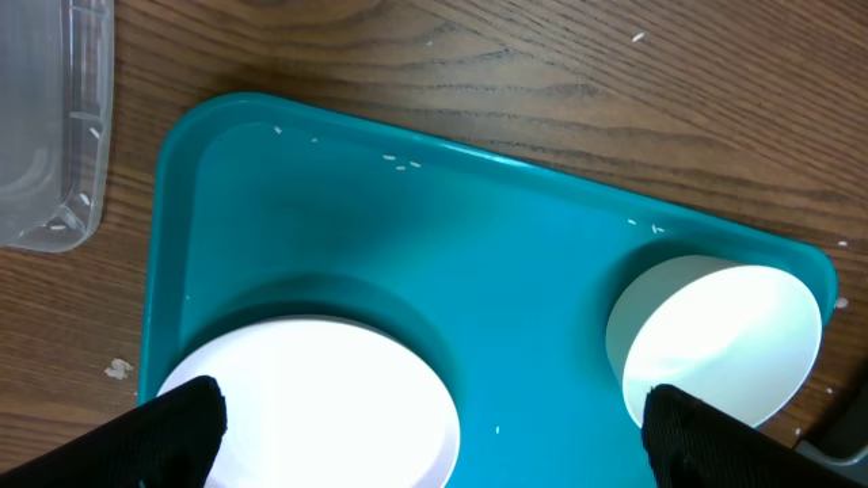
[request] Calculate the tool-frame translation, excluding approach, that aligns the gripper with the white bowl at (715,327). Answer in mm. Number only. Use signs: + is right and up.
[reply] (186, -104)
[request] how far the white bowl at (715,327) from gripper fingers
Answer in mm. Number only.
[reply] 270
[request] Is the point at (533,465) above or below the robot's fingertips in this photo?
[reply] below
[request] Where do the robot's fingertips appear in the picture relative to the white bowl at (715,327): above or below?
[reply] below
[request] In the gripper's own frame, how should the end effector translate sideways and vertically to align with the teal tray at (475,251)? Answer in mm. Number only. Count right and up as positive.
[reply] (24, -45)
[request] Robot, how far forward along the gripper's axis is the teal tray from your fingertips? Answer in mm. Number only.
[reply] 161
